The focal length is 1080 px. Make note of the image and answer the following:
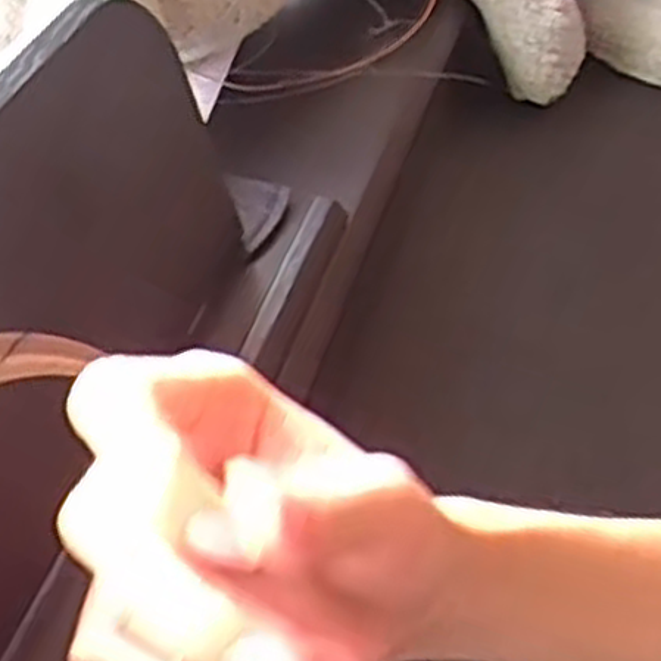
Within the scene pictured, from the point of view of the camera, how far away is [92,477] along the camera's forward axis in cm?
22.8

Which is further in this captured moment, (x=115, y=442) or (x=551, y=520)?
(x=551, y=520)

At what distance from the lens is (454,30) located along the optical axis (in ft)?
1.97

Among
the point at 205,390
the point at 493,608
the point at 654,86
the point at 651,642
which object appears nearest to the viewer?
the point at 205,390

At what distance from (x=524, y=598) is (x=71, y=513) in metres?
0.14

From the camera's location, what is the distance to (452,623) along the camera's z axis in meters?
0.31

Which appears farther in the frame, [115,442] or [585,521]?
[585,521]

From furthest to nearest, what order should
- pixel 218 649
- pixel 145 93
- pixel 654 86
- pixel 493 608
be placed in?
pixel 654 86, pixel 145 93, pixel 493 608, pixel 218 649

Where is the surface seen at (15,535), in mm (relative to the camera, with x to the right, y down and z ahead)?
(-82, 53, 283)

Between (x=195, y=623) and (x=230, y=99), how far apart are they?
1.092 feet

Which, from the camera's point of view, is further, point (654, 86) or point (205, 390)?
point (654, 86)

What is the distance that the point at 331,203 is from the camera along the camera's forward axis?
441 millimetres

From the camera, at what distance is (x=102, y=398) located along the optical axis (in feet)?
0.75

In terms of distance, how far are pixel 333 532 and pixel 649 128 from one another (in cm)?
51.4

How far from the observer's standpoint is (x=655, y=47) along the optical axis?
67.4 centimetres

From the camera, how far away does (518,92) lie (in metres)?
0.62

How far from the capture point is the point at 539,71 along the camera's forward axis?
2.016ft

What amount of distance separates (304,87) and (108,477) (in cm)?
32.2

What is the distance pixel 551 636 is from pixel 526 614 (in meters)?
0.02

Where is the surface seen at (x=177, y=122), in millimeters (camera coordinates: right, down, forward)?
(-57, -77, 396)

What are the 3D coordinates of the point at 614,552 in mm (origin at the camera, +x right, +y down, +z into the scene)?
(80, 63, 328)

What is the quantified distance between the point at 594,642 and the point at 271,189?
21.7cm

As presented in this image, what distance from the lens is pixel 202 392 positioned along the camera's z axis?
0.835 feet
